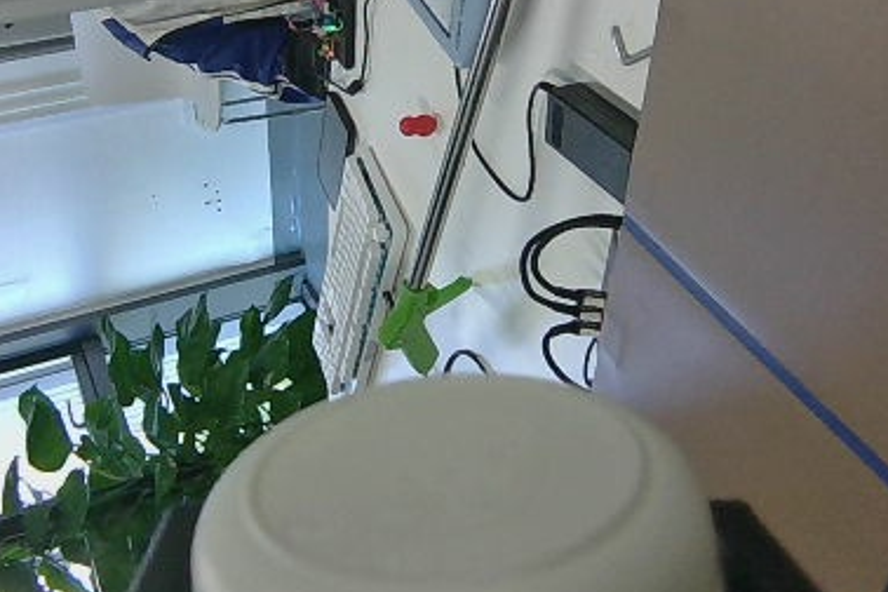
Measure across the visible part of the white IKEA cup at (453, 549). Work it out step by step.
Real span ≈ 5.6 cm
Edge pixels: (193, 549), (715, 549)
Apparent span = 715 - 193 = 522 px
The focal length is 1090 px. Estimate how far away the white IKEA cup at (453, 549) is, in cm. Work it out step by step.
Depth = focal length * real span / apparent span = 1090 * 5.6 / 522 = 11.7 cm
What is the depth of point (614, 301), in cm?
69.8
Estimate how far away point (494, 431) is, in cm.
13.0
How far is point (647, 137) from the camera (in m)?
0.62
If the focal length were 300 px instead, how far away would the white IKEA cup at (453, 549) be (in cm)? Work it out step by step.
Depth = focal length * real span / apparent span = 300 * 5.6 / 522 = 3.2 cm
